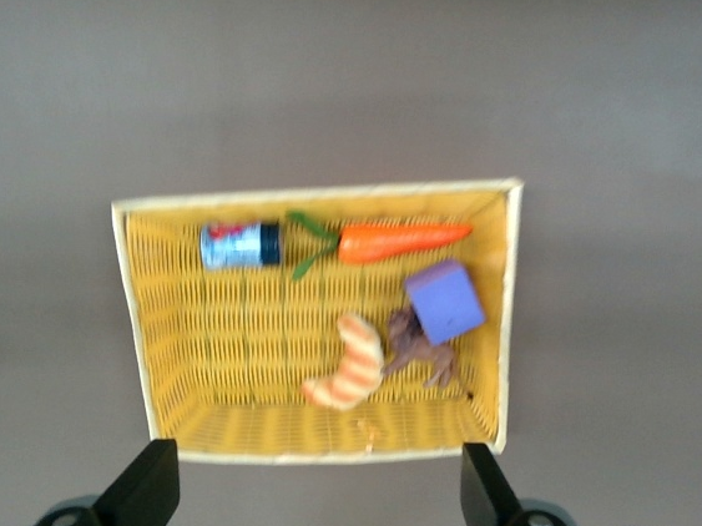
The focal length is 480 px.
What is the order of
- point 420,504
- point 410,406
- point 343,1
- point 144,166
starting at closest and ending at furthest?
point 343,1 → point 144,166 → point 410,406 → point 420,504

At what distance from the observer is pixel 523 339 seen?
0.556 m

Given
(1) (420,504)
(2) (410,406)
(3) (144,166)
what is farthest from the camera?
(1) (420,504)

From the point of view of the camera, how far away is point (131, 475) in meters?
0.124

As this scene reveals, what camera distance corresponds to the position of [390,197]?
1.521 ft

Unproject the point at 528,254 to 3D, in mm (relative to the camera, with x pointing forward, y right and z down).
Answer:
(537, 198, -9)

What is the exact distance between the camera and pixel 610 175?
1.702 feet

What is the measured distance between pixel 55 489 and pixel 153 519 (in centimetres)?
61.1

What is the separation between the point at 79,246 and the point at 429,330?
0.398 m

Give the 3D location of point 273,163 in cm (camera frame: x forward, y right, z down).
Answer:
(52.0, -8.2, -10.6)

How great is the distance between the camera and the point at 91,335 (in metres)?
0.562

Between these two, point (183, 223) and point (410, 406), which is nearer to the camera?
point (183, 223)

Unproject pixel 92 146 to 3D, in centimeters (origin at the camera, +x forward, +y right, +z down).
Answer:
(51.9, -27.5, -12.4)

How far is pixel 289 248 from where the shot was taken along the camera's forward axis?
0.532 metres

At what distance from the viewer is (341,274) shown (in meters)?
0.539

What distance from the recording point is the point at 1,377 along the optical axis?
1.880 ft

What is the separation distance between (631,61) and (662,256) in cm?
21.3

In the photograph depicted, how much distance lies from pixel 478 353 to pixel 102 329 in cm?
43.2

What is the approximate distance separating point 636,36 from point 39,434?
814 millimetres

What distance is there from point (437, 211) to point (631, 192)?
21.9 cm

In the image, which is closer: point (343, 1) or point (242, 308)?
point (343, 1)

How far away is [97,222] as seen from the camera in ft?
1.756
